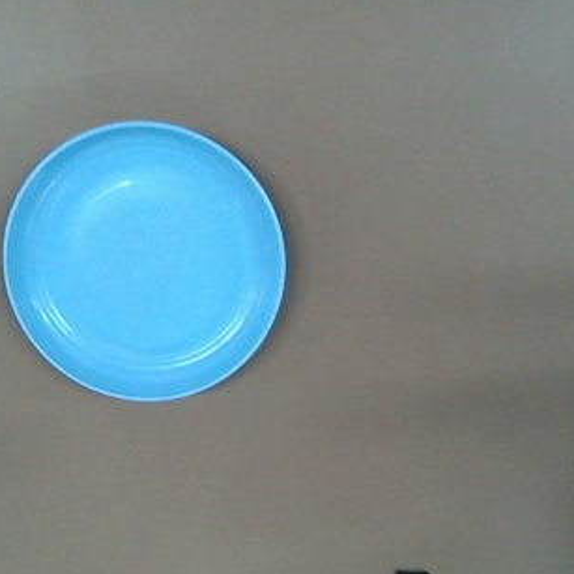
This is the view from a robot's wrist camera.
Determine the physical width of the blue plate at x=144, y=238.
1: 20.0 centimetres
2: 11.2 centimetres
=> 1
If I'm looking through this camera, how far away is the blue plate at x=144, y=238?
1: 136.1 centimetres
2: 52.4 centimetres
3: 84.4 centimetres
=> 2
